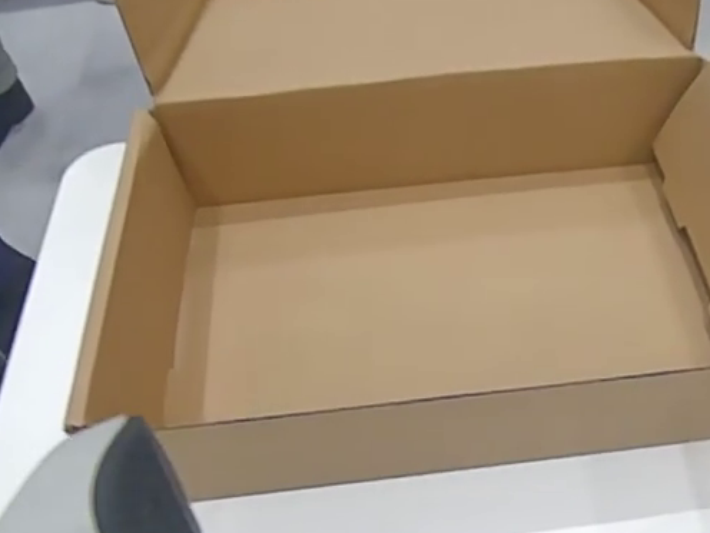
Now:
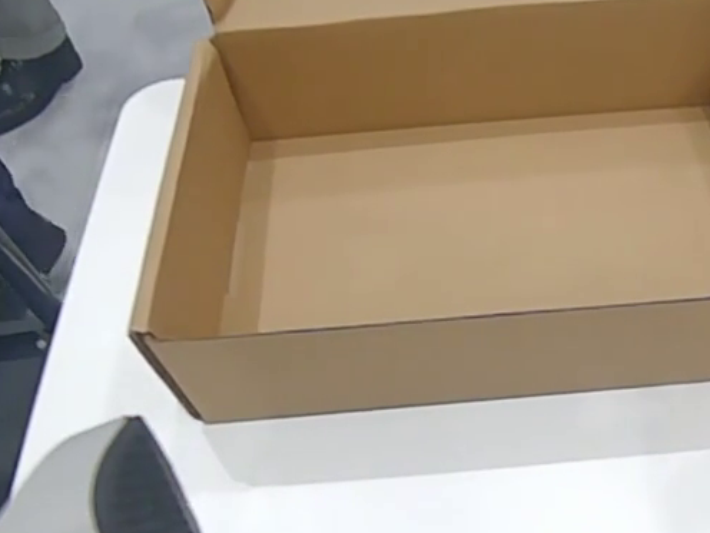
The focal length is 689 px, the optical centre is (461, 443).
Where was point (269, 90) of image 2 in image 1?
[212, 159]
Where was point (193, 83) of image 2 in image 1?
[133, 156]
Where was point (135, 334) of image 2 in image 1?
[71, 428]
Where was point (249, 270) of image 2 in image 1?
[196, 341]
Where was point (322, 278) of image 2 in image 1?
[270, 349]
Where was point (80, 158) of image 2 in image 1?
[33, 200]
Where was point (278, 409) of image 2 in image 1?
[226, 488]
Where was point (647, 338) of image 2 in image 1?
[592, 411]
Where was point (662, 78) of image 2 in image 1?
[604, 138]
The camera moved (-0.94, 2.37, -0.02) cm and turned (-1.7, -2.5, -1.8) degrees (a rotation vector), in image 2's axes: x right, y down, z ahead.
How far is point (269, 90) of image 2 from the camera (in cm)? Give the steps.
Match in image 1: (212, 159)
Lens distortion: small
With the camera's turn undone = (212, 159) rotated by (1.7, 2.5, 1.8) degrees = (252, 132)
Disparity in y = 132 - 90 = 42 px
Pixels from centre = 132 - 443 = -311 px
Depth = (focal length * move down - pixels from centre * move ahead) / disparity = (689 * 2.37 - (-311) * (-0.02)) / 42 = (1632.93 - 6.22) / 42 = 1626.71 / 42 = 38.7 cm
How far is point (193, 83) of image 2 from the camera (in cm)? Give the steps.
Match in image 1: (133, 156)
Lens distortion: too large to triangulate
Depth ≈ 33.2 cm
